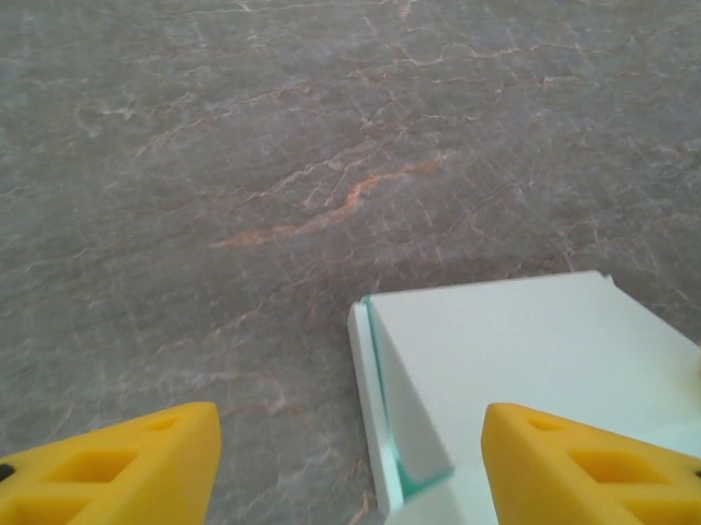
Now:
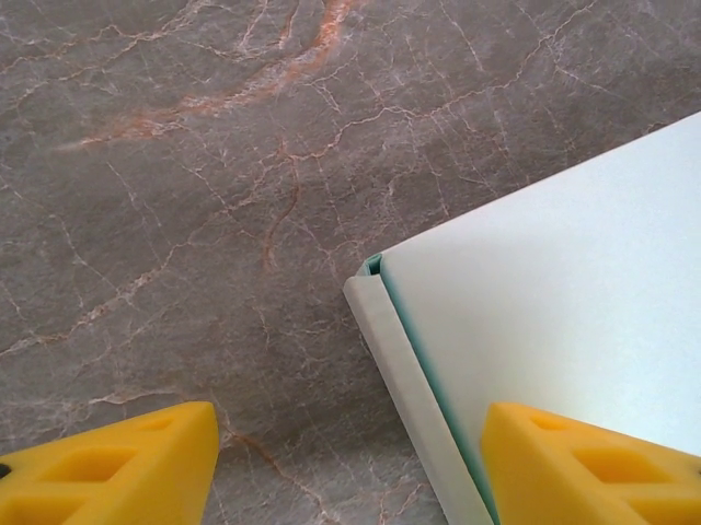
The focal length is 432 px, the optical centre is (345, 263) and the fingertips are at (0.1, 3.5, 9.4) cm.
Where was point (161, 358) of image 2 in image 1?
[251, 357]
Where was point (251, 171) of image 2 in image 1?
[305, 266]
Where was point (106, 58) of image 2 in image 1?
[238, 203]
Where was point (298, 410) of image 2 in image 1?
[319, 393]
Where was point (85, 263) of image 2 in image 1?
[216, 304]
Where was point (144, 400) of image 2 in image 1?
[239, 379]
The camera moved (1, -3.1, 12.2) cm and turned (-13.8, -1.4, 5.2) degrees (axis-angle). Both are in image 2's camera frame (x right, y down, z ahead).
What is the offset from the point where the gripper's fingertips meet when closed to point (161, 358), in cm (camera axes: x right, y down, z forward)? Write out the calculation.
Same point in image 1: (251, 357)
Lens distortion: small
With the camera's turn undone = (251, 357) rotated by (13.8, 1.4, -5.2) degrees = (268, 259)
Shift in x = 268 - 161 = 107 px
Pixels from centre = 268 - 345 = -77 px
Depth = (focal length × move right - pixels from centre × move ahead) / shift = (432 × 1 - (-77) × 12.2) / 107 = (432 - (-939.4)) / 107 = 1371.4 / 107 = 12.8 cm
Right of the camera = (x - centre x) × depth / focal length = (161 - 345) × 12.8 / 432 = -5.5 cm
Down from the camera = (y - centre y) × depth / focal length = (358 - 263) × 12.8 / 432 = 2.8 cm
From the fingertips = (right, down, depth) - fingertips = (-5.5, 2.8, 12.8) - (0.1, 3.5, 9.4) = (-5.6, -0.7, 3.4) cm
Between the fingers? no
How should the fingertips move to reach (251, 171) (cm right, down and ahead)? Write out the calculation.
Same point in image 1: (305, 266)
Lens distortion: small
With the camera's turn undone = (305, 266) rotated by (13.8, 1.4, -5.2) degrees = (310, 164)
Shift in x = 310 - 251 = 59 px
Pixels from centre = 310 - 345 = -35 px
Depth = (focal length × move right - pixels from centre × move ahead) / shift = (432 × 1 - (-35) × 12.2) / 59 = (432 - (-427)) / 59 = 859 / 59 = 14.6 cm
Right of the camera = (x - centre x) × depth / focal length = (251 - 345) × 14.6 / 432 = -3.2 cm
Down from the camera = (y - centre y) × depth / focal length = (171 - 263) × 14.6 / 432 = -3.1 cm
From the fingertips = (right, down, depth) - fingertips = (-3.2, -3.1, 14.6) - (0.1, 3.5, 9.4) = (-3.3, -6.6, 5.2) cm
Between the fingers? no
